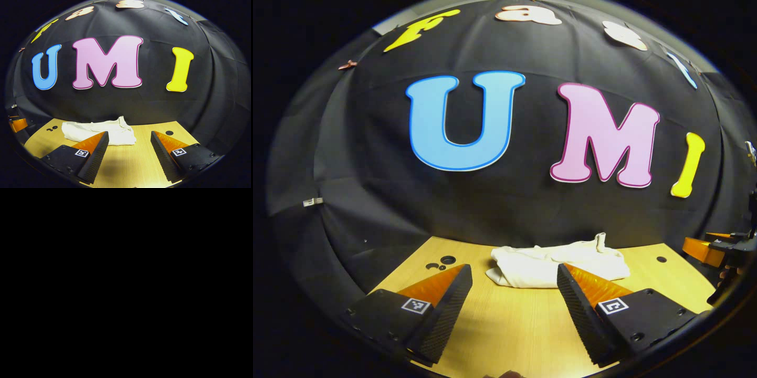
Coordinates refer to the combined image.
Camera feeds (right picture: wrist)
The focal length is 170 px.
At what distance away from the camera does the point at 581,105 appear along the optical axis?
0.378m

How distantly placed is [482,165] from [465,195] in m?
0.127

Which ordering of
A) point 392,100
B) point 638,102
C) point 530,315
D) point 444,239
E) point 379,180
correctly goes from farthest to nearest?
1. point 444,239
2. point 379,180
3. point 392,100
4. point 638,102
5. point 530,315

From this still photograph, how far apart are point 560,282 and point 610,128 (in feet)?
1.541

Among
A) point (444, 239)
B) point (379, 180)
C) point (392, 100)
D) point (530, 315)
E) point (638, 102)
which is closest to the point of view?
point (530, 315)

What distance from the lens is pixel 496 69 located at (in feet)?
1.210

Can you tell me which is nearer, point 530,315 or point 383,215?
point 530,315

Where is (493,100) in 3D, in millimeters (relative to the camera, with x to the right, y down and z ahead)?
(-35, -274, 398)

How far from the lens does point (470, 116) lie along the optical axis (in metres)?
0.418

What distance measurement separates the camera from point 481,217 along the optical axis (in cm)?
54.5

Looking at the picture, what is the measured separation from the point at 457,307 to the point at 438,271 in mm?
422

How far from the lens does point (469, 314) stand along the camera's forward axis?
0.275m

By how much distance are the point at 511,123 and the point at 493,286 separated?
50.1 cm

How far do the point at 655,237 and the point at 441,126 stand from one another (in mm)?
953

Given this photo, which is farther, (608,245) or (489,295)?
(608,245)

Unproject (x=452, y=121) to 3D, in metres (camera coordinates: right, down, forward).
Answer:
(-0.151, -0.216, 0.422)

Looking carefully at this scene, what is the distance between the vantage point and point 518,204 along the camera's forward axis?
504 millimetres

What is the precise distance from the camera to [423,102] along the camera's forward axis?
0.405 m

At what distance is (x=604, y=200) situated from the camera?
1.519 feet

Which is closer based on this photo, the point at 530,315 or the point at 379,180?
the point at 530,315

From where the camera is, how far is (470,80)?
0.385 m

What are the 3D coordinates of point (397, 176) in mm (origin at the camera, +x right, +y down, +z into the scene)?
(-366, -47, 488)

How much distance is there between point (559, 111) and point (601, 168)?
0.219m
